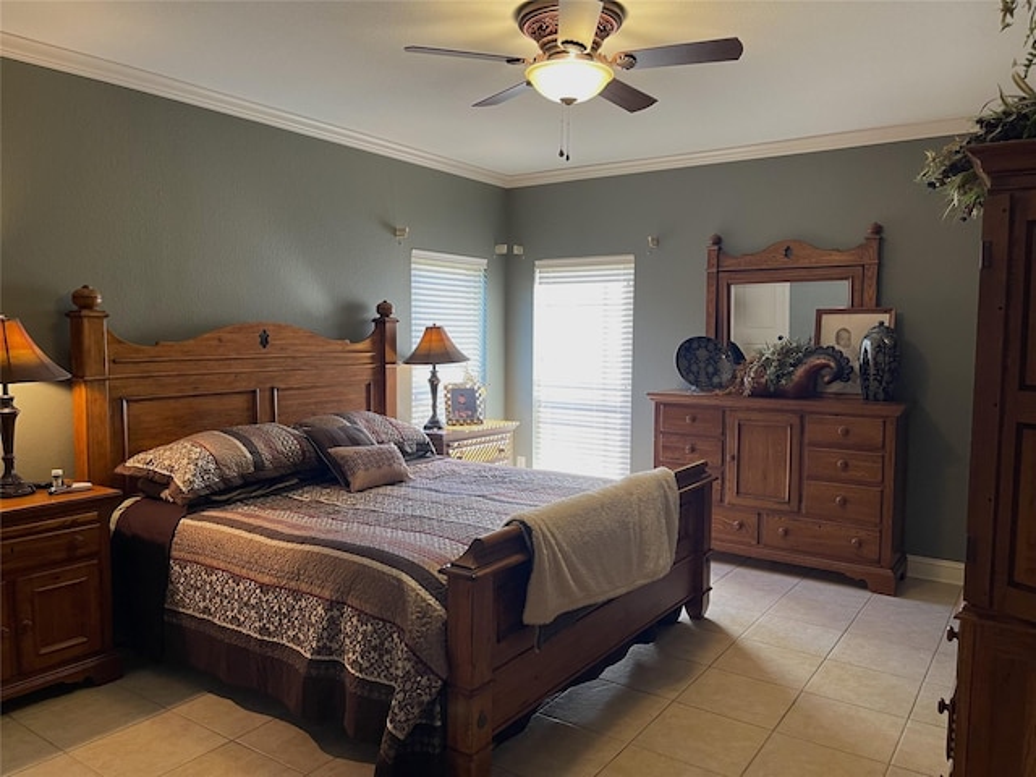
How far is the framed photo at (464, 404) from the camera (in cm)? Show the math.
Opposite edges: (464, 382), (464, 426)
Physical size ≈ 31.5 cm
Size in the image = 426 - 382 = 44 px
Focal length ≈ 750 px
Depth = focal length · physical size / size in the image = 750 · 31.5 / 44 = 536.9 cm
